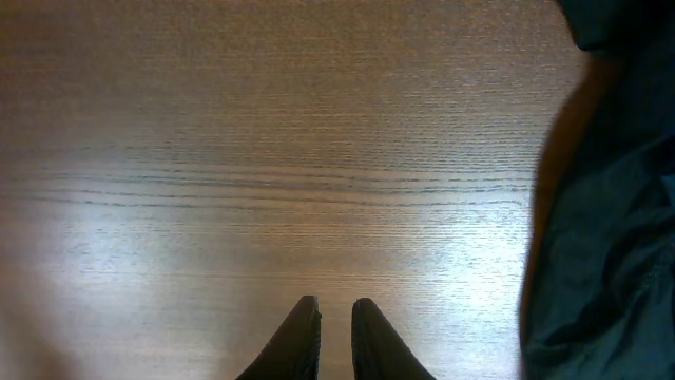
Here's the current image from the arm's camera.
Q1. How far must the jaws travel forward to reach the level of the dark garment near (598, 331)?
A: 18.5 centimetres
B: 11.7 centimetres
C: 7.4 centimetres
D: 4.7 centimetres
A1. B

Q2. Which way should you move, and how far in each direction, so you point directly at the dark garment near (598, 331)?
A: right by 19.8 centimetres / down by 13.3 centimetres
B: left by 19.8 centimetres / up by 13.3 centimetres
C: right by 19.8 centimetres / up by 13.3 centimetres
D: left by 19.8 centimetres / down by 13.3 centimetres
A2. A

